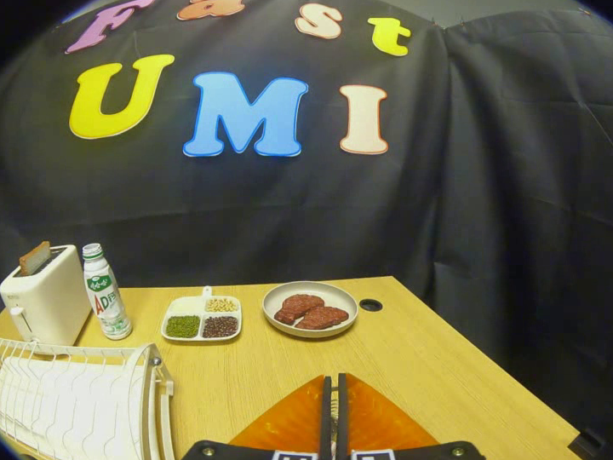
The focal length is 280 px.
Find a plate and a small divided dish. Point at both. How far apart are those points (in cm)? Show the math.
Plate: pixel (337, 299), depth ≈ 64.5 cm
Small divided dish: pixel (213, 306), depth ≈ 54.6 cm
Difference across the image ≈ 26.4 cm
Depth difference = 64.5 - 54.6 = 9.9 cm
Straight-line distance = √(difference across the image² + depth difference²) = √(26.4² + 9.9²) = 28.2 cm
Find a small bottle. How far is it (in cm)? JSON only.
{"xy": [103, 290], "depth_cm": 33.5}
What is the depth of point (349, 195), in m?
0.886
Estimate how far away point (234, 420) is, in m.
0.303
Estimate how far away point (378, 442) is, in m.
0.079
